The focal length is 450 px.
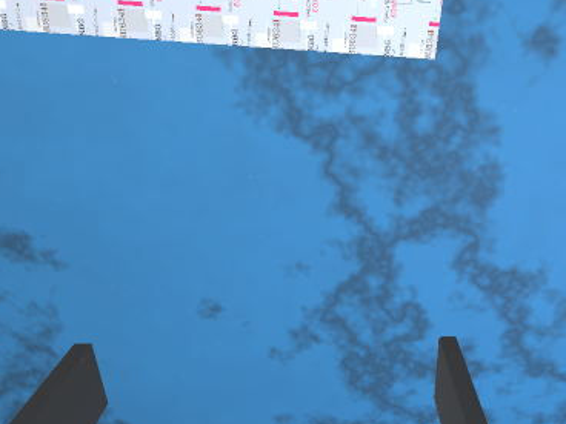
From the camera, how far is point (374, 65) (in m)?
0.29

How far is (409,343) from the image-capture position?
0.37 meters

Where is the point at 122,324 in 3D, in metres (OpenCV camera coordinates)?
(-0.129, 0.093, 0.399)

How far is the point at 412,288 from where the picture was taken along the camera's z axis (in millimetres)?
347

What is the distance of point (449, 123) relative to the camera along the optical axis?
29.6 centimetres

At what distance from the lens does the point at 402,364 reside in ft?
1.23

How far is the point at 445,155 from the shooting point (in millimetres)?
304

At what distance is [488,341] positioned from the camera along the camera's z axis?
35.5cm

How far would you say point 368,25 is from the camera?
28.1 cm

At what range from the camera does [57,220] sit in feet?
1.22
